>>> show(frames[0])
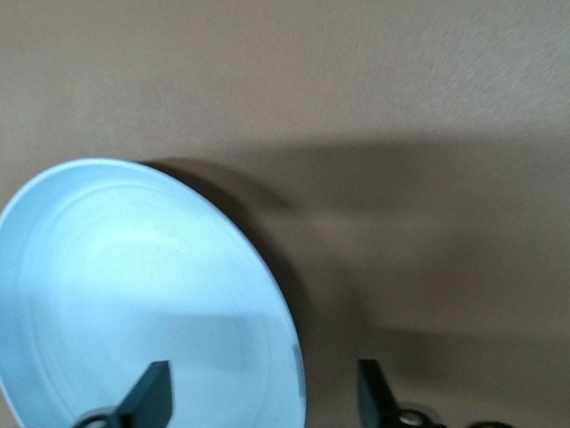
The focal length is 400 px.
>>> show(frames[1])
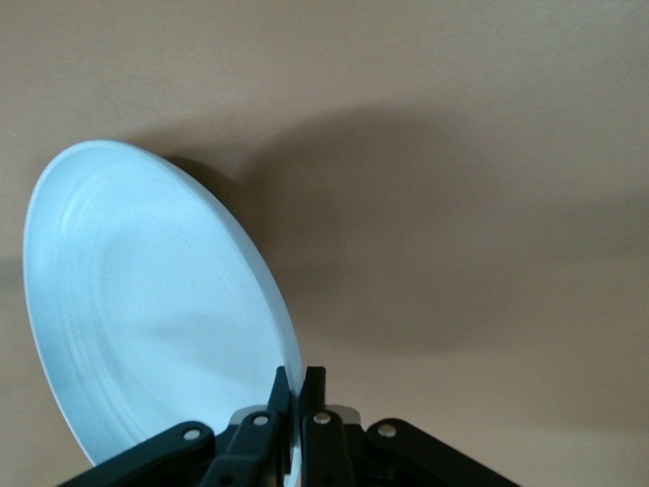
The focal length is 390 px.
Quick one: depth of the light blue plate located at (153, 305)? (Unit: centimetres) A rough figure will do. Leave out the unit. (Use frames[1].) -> 22
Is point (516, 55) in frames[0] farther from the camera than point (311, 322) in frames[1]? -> No.
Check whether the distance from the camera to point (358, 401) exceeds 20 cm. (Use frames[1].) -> Yes.
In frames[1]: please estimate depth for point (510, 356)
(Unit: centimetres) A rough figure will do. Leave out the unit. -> 30
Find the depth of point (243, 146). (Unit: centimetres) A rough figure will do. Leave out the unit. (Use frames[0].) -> 19
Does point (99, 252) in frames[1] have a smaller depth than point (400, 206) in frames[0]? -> No.
